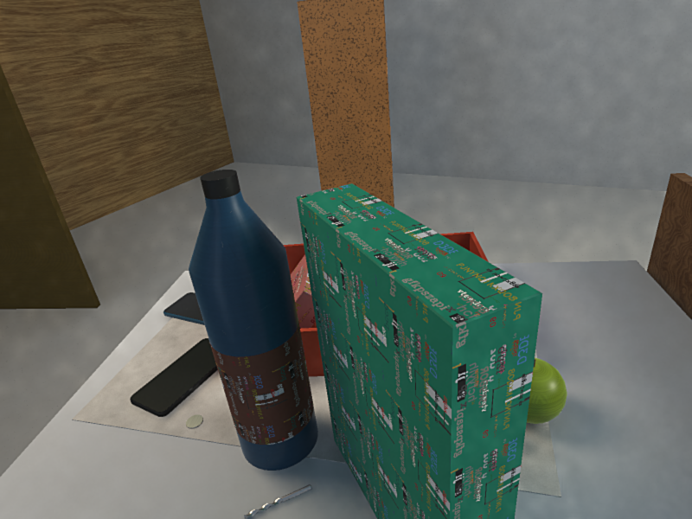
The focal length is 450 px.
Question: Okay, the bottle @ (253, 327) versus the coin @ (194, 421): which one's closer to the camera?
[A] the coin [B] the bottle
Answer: B

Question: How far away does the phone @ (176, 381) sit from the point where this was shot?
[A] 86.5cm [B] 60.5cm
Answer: B

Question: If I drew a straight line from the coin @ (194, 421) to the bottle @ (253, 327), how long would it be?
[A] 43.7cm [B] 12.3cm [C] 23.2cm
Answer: C

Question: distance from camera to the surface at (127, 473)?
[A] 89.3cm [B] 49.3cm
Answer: B

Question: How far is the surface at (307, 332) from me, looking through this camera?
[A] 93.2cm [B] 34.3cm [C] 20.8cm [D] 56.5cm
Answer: D

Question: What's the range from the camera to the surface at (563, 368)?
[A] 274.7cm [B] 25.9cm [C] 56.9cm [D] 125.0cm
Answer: C

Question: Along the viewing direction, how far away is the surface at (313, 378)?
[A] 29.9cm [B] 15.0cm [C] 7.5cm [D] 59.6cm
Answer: D

